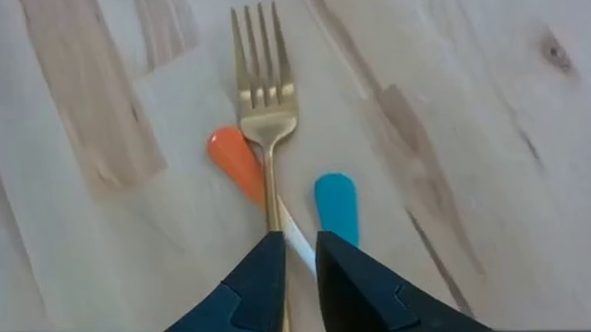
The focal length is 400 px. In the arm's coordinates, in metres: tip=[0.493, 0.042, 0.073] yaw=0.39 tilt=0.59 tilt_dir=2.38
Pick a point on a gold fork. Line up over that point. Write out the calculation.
Gold fork: at (262, 75)
Spot straight below the gripper: (335, 255)
Error right in the image ≈ -0.031 m
Error up in the image ≈ 0.082 m
Image right, in the arm's axes = (cos(yaw), sin(yaw)) = (cos(0.39), sin(0.39)) = (0.925, 0.380)
Image up, in the arm's axes = (-sin(yaw), cos(yaw)) = (-0.380, 0.925)
Move = error right * image right + error up * image up = -0.031 * (0.925, 0.380) + 0.082 * (-0.380, 0.925) = (-0.060, 0.064) m
Goal = tip + move = (0.493, 0.042) + (-0.060, 0.064) = (0.433, 0.106) m
Length of the move = sqrt((-0.060)^2 + 0.064^2) = 0.088 m
Lined up before moving (within 0.02 m)? 0.088 >= 0.02, so no
